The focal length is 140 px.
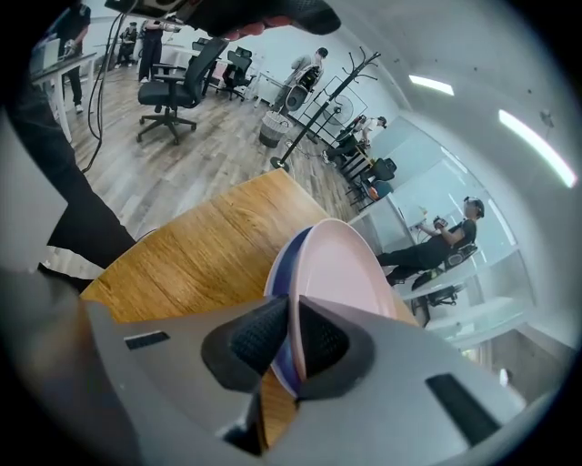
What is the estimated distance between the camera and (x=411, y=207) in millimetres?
1454

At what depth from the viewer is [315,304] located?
8.5cm

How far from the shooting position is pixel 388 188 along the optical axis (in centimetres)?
237.6

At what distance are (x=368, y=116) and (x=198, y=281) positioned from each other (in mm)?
4978

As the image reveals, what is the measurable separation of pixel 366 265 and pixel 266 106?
4.315 meters

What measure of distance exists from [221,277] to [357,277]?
7.11 inches

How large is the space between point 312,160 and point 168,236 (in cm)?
286.7

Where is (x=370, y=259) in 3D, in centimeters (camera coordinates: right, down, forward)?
(12.7, 4.7, 20.4)

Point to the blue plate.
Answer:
(285, 269)

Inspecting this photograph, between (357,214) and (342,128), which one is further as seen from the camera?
(342,128)

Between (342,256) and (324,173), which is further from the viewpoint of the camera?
(324,173)

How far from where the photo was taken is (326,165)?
2906 millimetres

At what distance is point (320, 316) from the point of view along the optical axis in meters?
0.074

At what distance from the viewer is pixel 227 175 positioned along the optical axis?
3.829 feet

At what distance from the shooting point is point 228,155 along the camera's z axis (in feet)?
4.252

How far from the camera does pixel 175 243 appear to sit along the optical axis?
0.397ft

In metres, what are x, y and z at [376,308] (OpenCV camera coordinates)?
(0.131, 0.120, 0.178)

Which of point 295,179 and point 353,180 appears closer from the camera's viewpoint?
point 295,179
